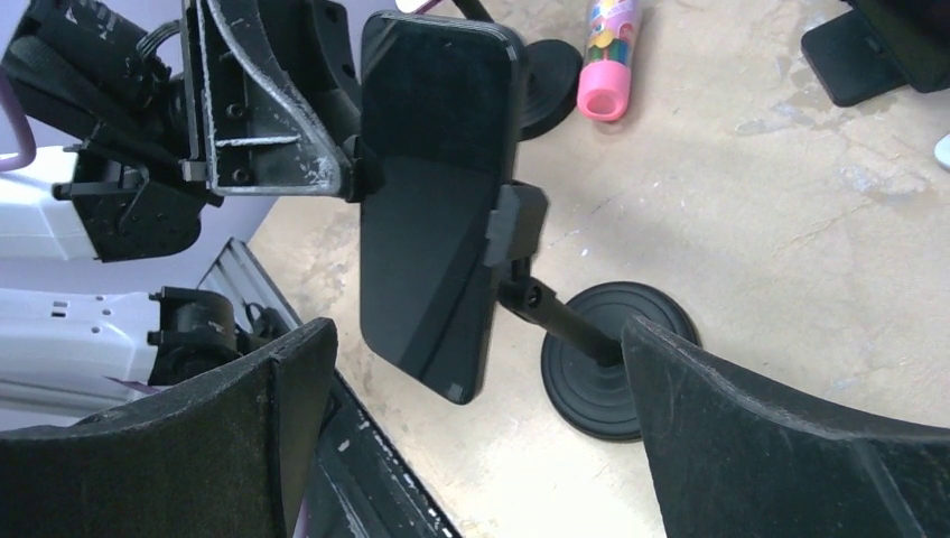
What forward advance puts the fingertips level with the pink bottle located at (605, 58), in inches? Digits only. 12.2
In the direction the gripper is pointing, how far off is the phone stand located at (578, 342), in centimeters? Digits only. 6.8
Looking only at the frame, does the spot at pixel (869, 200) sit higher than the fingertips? yes
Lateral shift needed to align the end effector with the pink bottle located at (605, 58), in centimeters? right by 10.2
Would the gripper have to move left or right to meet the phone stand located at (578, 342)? right
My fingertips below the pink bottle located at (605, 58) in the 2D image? yes
